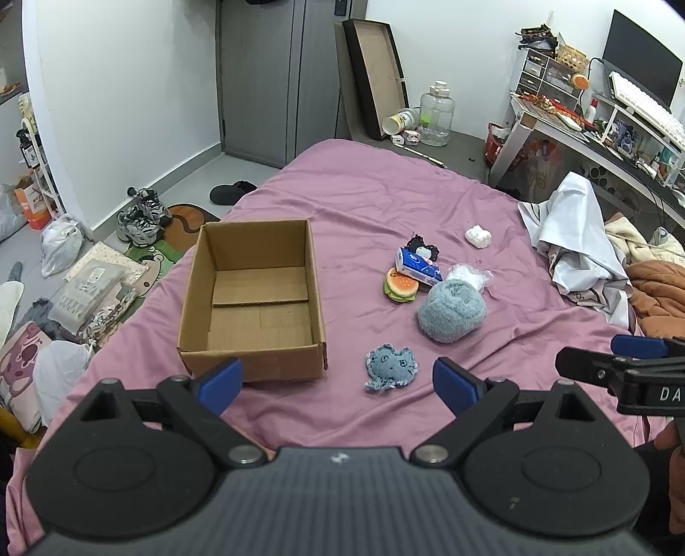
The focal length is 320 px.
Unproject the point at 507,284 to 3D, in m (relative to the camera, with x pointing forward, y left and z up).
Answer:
(0.496, -0.291, 0.002)

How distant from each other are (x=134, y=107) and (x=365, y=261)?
4.131 feet

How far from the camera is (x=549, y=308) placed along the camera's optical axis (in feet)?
1.489

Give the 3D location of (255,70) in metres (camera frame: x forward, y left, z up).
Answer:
(1.244, 0.401, 1.034)

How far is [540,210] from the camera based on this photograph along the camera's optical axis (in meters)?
0.650

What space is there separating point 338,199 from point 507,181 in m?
0.684

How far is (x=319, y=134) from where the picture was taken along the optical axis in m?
1.377

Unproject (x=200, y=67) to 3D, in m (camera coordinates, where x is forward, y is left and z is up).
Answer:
(1.193, 0.682, 1.075)

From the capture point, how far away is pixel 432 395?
0.365 metres

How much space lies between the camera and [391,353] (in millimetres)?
395

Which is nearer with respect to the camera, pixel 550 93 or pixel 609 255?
pixel 609 255

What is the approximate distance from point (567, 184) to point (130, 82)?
5.111 ft

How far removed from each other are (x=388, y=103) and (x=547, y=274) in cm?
78.5

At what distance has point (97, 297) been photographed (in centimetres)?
84.4

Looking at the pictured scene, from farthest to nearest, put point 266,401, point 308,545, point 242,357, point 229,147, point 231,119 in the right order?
point 229,147 → point 231,119 → point 266,401 → point 242,357 → point 308,545

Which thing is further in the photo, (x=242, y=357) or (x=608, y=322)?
(x=608, y=322)

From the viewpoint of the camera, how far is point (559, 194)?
1.900ft

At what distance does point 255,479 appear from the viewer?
0.168 ft

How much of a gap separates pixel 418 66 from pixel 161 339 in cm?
122.7

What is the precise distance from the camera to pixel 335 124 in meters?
1.310

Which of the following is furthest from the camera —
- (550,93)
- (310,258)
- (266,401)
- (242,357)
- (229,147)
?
(229,147)

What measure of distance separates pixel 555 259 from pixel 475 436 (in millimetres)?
626
